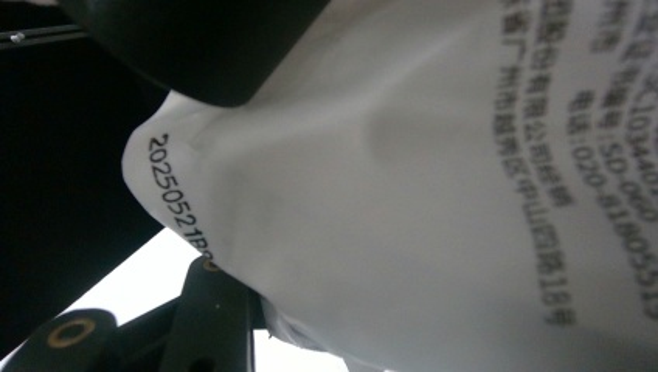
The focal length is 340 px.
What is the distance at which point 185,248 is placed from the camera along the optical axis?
1.298 feet

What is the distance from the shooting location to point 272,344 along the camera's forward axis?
23.5cm

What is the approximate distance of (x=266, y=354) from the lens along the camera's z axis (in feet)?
0.75

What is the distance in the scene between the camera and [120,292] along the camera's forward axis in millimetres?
350

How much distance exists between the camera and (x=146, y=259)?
39.6 cm

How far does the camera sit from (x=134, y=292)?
343 mm

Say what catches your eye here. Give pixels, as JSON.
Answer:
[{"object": "white printed packet", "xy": [435, 192]}]
